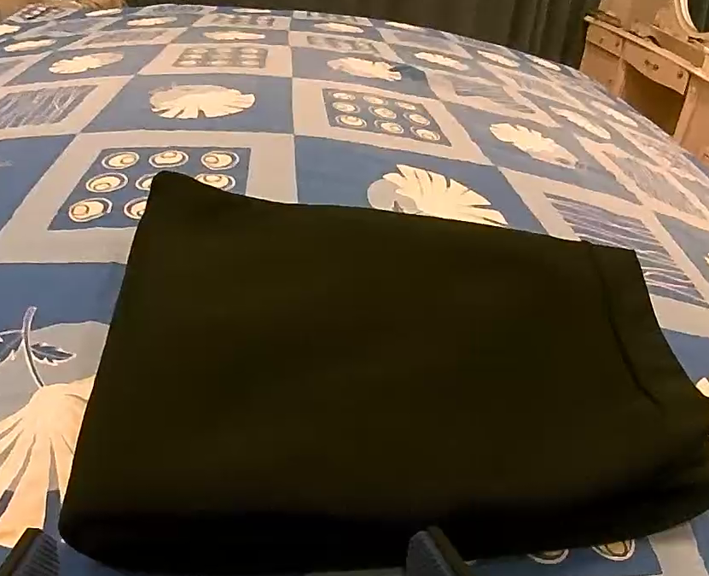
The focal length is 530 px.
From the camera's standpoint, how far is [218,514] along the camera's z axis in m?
0.15

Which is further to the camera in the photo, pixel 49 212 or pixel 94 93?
pixel 94 93

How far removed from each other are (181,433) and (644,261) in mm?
483

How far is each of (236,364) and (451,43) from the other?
1.43m

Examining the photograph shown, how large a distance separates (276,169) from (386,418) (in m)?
0.32

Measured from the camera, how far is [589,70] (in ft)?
9.24

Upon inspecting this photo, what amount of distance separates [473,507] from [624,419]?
3.90 inches

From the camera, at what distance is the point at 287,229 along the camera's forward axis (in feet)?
0.94

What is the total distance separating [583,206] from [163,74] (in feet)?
1.93

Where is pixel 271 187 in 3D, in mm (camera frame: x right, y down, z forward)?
(-65, -84, 427)

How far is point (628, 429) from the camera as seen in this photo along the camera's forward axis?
0.21 metres

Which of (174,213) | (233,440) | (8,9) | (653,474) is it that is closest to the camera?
(233,440)

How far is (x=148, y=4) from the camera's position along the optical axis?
8.393ft

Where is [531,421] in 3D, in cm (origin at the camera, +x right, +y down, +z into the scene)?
(7.4, 5.0, 20.1)

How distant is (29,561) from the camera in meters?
0.08

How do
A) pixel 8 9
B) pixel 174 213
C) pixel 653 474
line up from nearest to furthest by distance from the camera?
pixel 653 474, pixel 174 213, pixel 8 9

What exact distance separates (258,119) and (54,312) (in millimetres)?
368

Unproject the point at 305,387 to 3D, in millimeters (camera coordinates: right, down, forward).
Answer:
(-18, 37, 193)

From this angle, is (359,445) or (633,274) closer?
(359,445)

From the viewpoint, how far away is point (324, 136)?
546 millimetres

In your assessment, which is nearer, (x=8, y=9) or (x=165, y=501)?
(x=165, y=501)

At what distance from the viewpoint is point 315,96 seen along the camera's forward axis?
0.67m

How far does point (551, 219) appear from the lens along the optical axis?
1.612 feet
